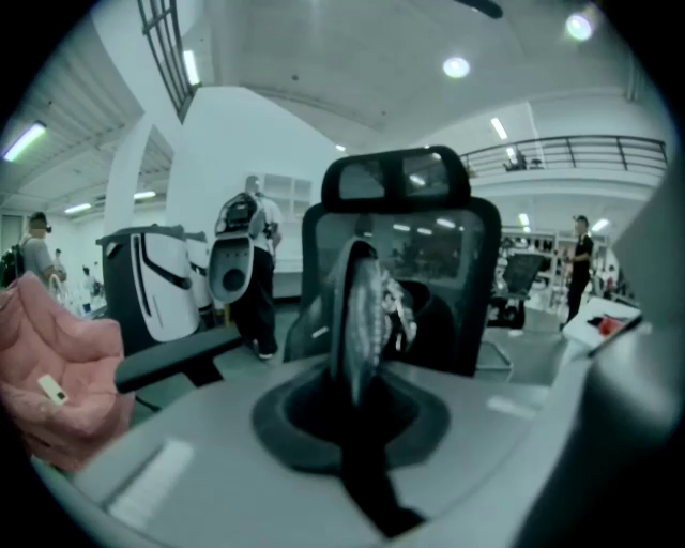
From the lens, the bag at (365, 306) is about 93 mm away.
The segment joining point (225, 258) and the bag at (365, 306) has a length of 1158 mm.
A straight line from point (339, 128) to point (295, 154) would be 4206 mm long.
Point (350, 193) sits 395 mm from the camera.
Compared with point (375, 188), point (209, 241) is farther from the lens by 1194 mm.
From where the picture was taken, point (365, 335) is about 85 mm away.
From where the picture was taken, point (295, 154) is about 2014 mm away.
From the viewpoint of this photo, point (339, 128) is 4489 mm away.
